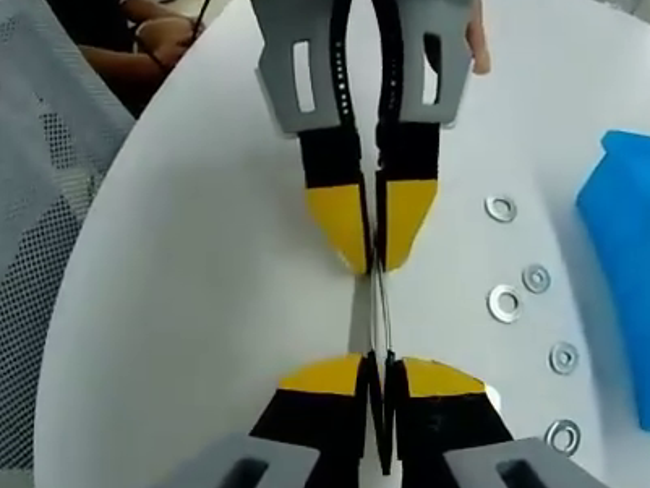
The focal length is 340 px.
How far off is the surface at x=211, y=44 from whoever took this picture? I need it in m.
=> ~0.286 m
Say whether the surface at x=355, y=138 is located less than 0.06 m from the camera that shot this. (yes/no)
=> no
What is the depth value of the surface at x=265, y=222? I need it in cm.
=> ~17.5 cm
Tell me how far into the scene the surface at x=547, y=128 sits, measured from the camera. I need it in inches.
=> ~8.1 in
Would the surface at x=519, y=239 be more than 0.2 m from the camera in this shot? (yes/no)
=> no
